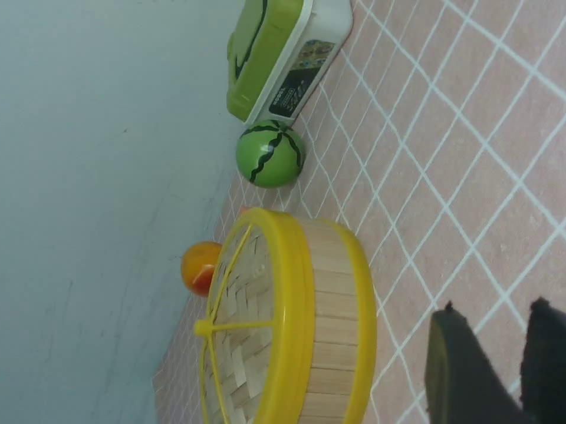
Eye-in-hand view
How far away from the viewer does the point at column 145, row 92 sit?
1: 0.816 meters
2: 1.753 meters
1
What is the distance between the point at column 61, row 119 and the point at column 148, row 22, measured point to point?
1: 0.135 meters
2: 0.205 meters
2
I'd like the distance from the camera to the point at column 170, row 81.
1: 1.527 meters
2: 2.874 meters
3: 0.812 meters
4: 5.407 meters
3
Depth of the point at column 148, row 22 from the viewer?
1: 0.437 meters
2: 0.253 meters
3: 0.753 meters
3
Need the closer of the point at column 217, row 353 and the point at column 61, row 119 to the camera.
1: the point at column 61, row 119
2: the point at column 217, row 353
2
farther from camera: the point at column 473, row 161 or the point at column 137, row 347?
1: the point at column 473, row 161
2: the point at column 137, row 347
2
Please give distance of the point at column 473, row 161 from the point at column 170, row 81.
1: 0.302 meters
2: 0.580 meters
2
